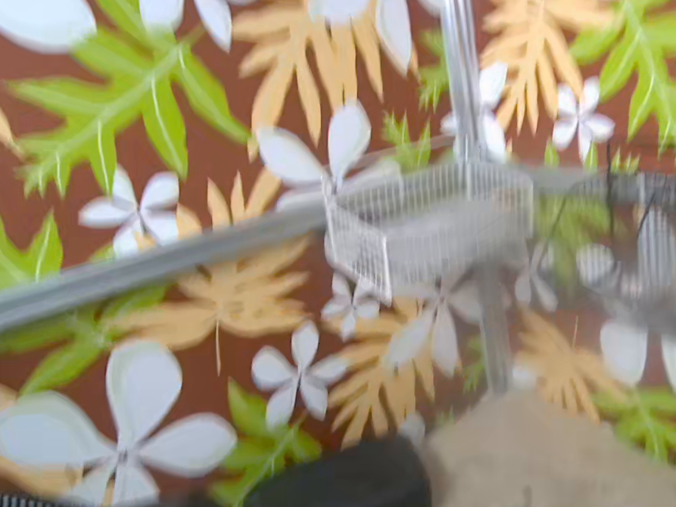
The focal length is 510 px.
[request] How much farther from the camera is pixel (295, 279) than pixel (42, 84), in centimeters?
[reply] 15.6cm
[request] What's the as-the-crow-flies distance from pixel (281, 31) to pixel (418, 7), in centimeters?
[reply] 22.4cm
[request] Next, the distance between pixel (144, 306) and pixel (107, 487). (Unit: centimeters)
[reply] 21.7cm
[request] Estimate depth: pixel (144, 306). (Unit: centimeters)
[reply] 67.9cm
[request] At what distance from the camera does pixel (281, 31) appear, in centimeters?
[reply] 69.6cm
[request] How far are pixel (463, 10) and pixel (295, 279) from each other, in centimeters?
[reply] 45.8cm
